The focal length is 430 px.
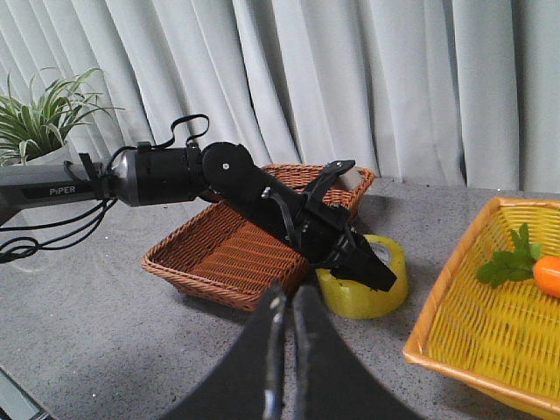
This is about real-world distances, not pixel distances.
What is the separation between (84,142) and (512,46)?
134.1cm

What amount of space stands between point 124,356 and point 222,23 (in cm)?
63.5

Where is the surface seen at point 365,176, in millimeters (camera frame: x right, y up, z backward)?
(134, 41, -703)

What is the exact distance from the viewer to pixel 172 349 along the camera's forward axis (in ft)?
1.800

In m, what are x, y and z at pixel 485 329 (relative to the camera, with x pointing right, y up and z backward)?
(0.202, -0.129, -0.433)

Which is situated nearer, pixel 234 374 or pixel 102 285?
pixel 234 374

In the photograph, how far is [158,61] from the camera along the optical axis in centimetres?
105.2

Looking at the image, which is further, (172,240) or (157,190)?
(172,240)

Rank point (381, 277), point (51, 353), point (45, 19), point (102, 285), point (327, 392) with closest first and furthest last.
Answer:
point (327, 392) → point (381, 277) → point (51, 353) → point (102, 285) → point (45, 19)

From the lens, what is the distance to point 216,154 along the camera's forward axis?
42.5cm

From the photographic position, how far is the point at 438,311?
0.410m

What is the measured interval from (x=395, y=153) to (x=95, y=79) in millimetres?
944

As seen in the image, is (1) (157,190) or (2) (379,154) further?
(2) (379,154)

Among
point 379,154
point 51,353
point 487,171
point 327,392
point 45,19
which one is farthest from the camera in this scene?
point 45,19

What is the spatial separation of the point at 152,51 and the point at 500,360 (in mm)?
965

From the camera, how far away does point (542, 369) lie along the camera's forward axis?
0.385 metres

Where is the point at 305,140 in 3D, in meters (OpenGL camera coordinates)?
(0.047, 0.128, -0.902)

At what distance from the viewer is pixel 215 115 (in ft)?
3.345

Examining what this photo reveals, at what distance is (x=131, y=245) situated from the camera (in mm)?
850

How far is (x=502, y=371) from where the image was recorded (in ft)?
1.279

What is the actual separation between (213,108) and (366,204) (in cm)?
46.0

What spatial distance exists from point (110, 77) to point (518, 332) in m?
1.155

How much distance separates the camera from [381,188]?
793 millimetres
